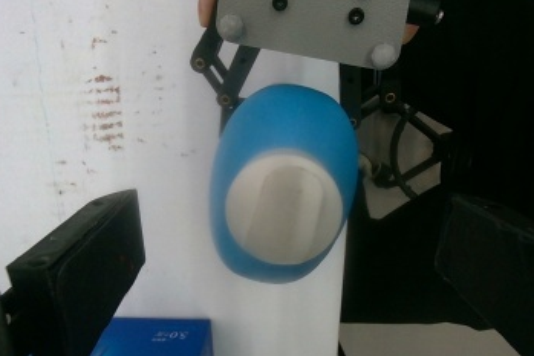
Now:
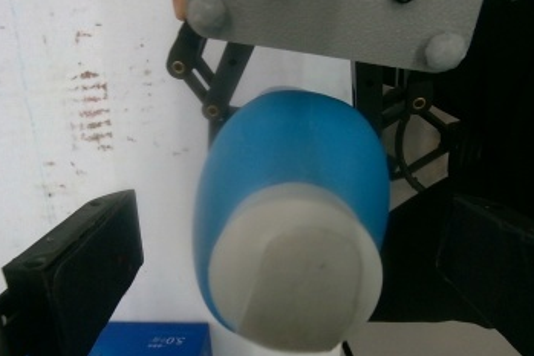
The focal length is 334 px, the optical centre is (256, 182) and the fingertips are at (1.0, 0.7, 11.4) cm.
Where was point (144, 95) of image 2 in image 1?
[155, 99]
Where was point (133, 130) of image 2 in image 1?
[144, 132]
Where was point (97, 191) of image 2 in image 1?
[106, 190]
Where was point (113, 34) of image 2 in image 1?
[128, 41]
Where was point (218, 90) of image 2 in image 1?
[229, 84]
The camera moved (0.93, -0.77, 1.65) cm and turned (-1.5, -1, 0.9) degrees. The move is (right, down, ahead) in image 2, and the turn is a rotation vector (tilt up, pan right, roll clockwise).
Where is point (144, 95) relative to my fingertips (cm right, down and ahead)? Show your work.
Same point in image 1: (155, 99)
Lens distortion: small
Corrected for the turn = (155, 99) rotated by (1.5, 1, -0.9) degrees = (159, 92)
Shift in x = 159 − 144 = 15 px
Pixels from centre = 159 − 256 = -97 px
Depth = (focal length × move right − pixels from centre × move ahead) ÷ shift = (334 × 0.93 − (-97) × 1.65) ÷ 15 = (310.62 − (-160.05)) ÷ 15 = 470.67 ÷ 15 = 31.4 cm
Right of the camera = (x − centre x) × depth ÷ focal length = (144 − 256) × 31.4 ÷ 334 = -10.5 cm
Down from the camera = (y − centre y) × depth ÷ focal length = (95 − 182) × 31.4 ÷ 334 = -8.2 cm
Offset = (right, down, depth) − fingertips = (-10.5, -8.2, 31.4) − (1.0, 0.7, 11.4) = (-11.5, -8.9, 20.0) cm
Would the fingertips close on that exact spot? no
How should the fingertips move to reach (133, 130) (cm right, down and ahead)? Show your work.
Same point in image 1: (144, 132)
Lens distortion: small
Corrected for the turn = (144, 132) rotated by (1.5, 1, -0.9) degrees = (149, 125)
Shift in x = 149 − 133 = 16 px
Pixels from centre = 149 − 256 = -107 px
Depth = (focal length × move right − pixels from centre × move ahead) ÷ shift = (334 × 0.93 − (-107) × 1.65) ÷ 16 = (310.62 − (-176.55)) ÷ 16 = 487.17 ÷ 16 = 30.4 cm
Right of the camera = (x − centre x) × depth ÷ focal length = (133 − 256) × 30.4 ÷ 334 = -11.2 cm
Down from the camera = (y − centre y) × depth ÷ focal length = (130 − 182) × 30.4 ÷ 334 = -4.7 cm
Offset = (right, down, depth) − fingertips = (-11.2, -4.7, 30.4) − (1.0, 0.7, 11.4) = (-12.2, -5.4, 19.0) cm
Would the fingertips close on that exact spot? no
